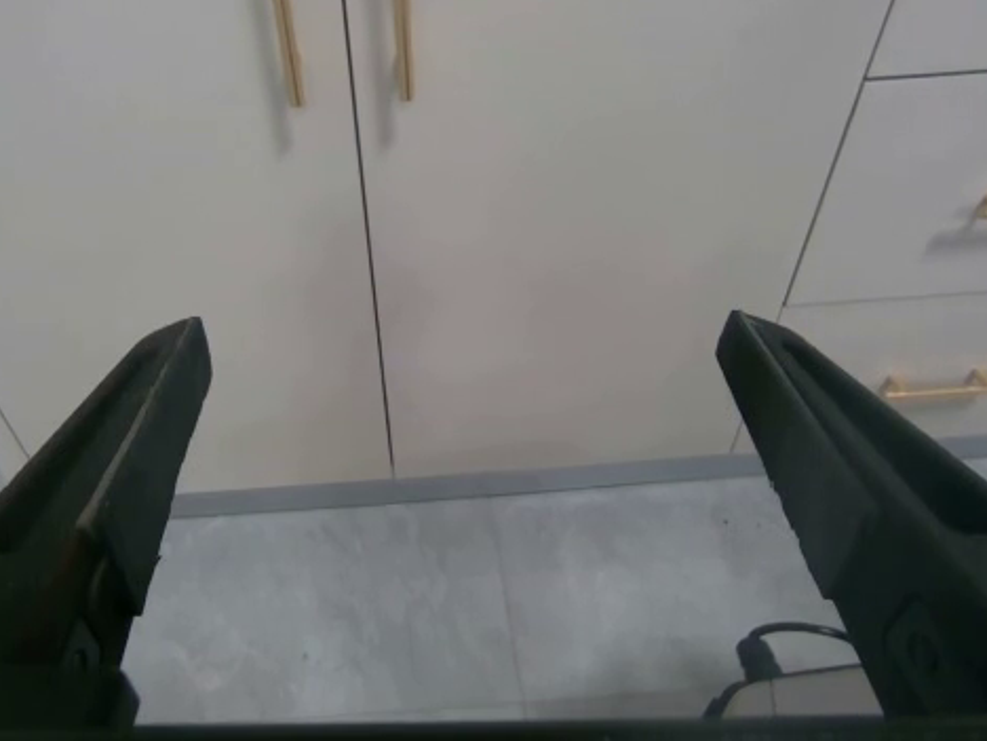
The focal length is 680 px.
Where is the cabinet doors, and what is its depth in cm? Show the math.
Location: (591, 193)
Opposite edges: (374, 226), (804, 226)
Apparent span = 804 - 374 = 430 px
Physical span ≈ 40.5 cm
Depth = focal length × physical span / apparent span = 680 × 40.5 / 430 = 64.0 cm
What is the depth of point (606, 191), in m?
0.59
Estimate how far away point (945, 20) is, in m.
0.53
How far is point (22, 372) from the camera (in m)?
0.66
